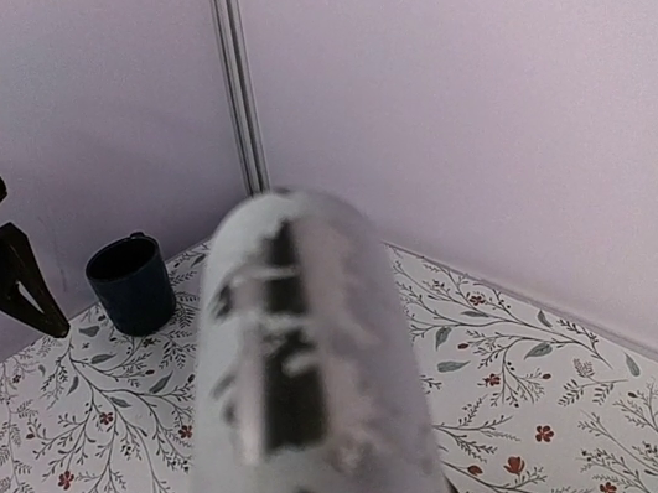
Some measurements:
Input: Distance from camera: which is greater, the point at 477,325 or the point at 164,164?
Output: point at 164,164
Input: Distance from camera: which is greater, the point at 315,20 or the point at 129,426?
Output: point at 315,20
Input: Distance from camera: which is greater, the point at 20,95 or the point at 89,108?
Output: point at 89,108
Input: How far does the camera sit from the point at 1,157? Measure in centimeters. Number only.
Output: 41.2
